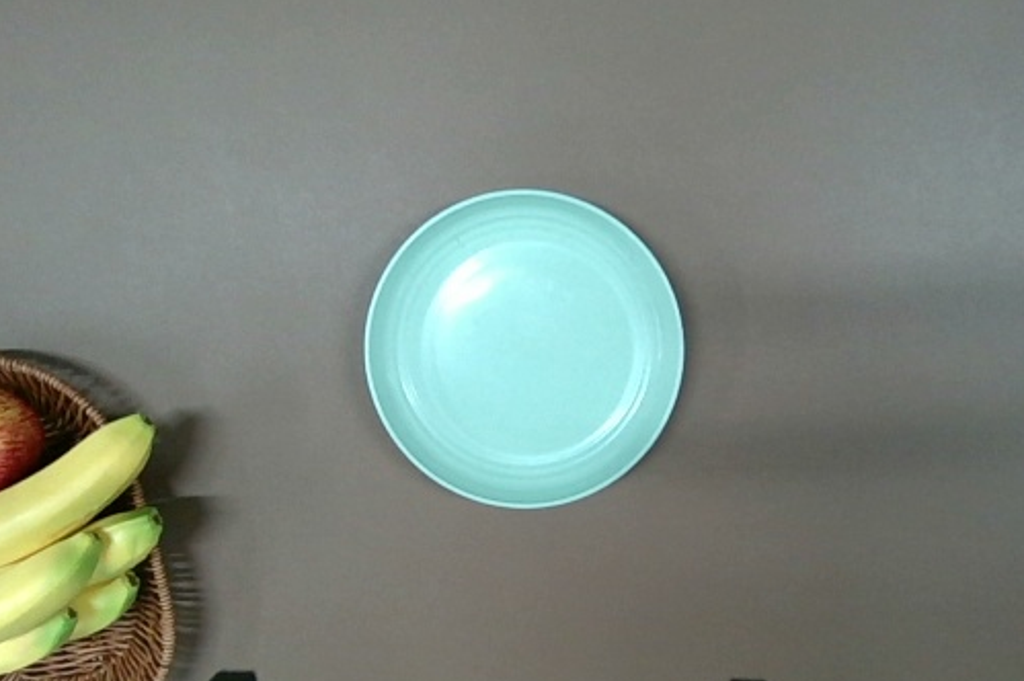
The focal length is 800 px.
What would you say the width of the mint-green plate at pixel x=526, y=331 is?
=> about 19.8 cm
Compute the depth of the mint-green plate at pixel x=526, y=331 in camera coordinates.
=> about 50.9 cm
